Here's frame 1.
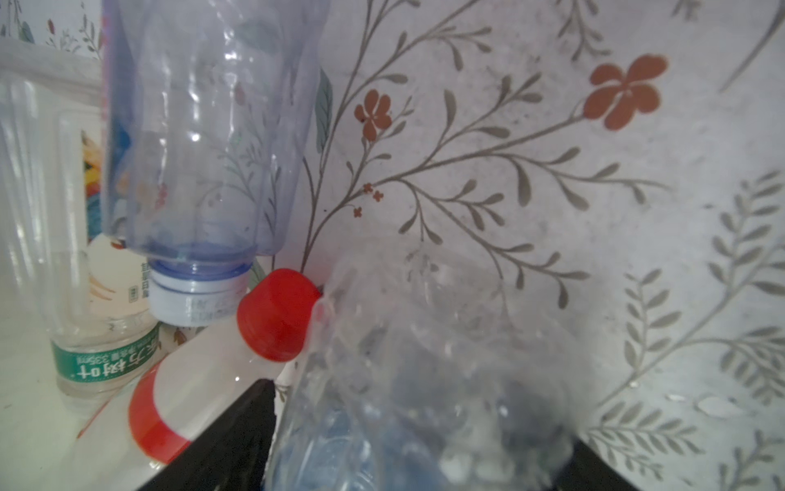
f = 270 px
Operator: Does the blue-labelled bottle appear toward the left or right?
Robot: left
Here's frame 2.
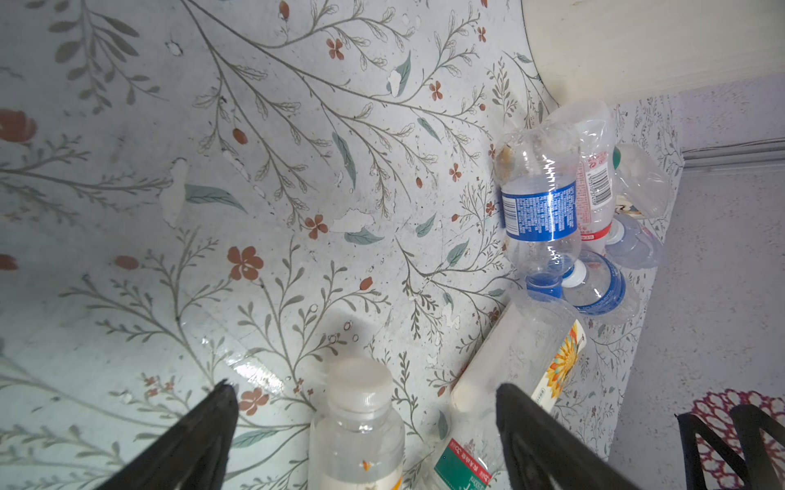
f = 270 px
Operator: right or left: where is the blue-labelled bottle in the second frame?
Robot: right
